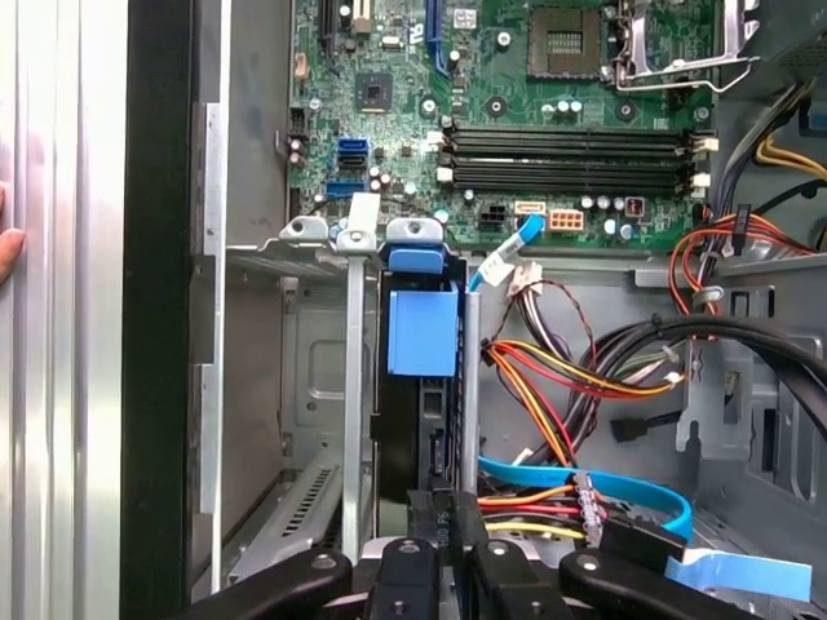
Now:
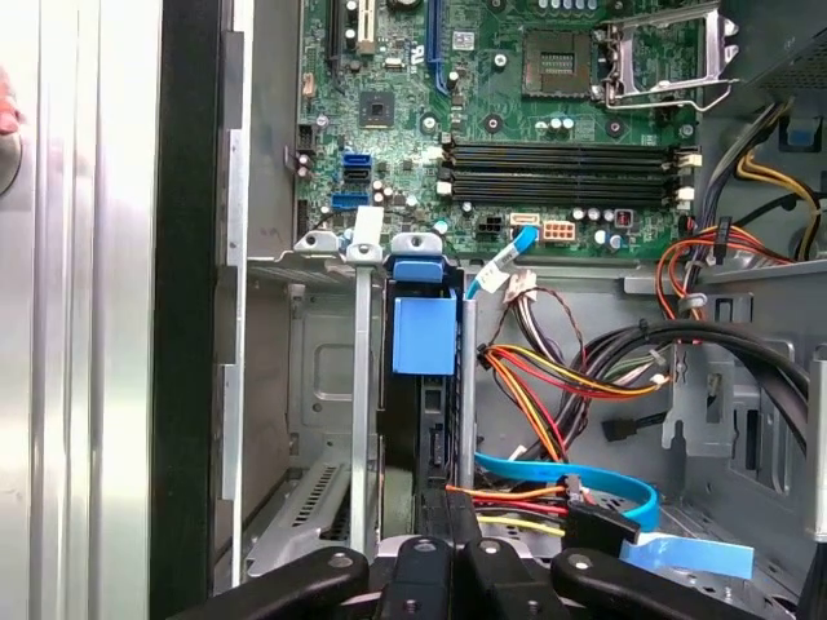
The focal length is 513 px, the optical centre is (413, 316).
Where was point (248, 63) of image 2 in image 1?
[227, 30]
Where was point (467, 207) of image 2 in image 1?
[469, 195]
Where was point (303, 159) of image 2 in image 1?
[295, 144]
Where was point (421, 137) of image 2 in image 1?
[421, 121]
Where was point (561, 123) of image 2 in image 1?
[568, 106]
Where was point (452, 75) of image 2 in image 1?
[453, 55]
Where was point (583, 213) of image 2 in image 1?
[592, 202]
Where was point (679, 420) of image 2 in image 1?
[694, 421]
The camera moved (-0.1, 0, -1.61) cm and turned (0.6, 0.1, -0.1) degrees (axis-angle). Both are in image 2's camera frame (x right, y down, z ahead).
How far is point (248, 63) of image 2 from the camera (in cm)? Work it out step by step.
Same point in image 1: (227, 30)
Lens distortion: small
Without the rotation = (227, 30) rotated by (-0.6, -0.1, 0.1) degrees = (228, 37)
Parallax in y = 37 - 63 = -26 px
Pixels from centre = 37 - 316 = -279 px
Depth = (focal length * move down - pixels from centre * move ahead) / parallax = (513 * 0 - (-279) * (-1.61)) / (-26) = (0 - 449.19) / (-26) = -449.19 / (-26) = 17.3 cm
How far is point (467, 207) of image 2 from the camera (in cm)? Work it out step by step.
Same point in image 1: (469, 195)
Lens distortion: small
Without the rotation = (469, 195) rotated by (-0.6, -0.1, 0.1) degrees = (468, 201)
Parallax in y = 201 - 207 = -6 px, too small to triangulate
Depth by eye ≈ 30.1 cm
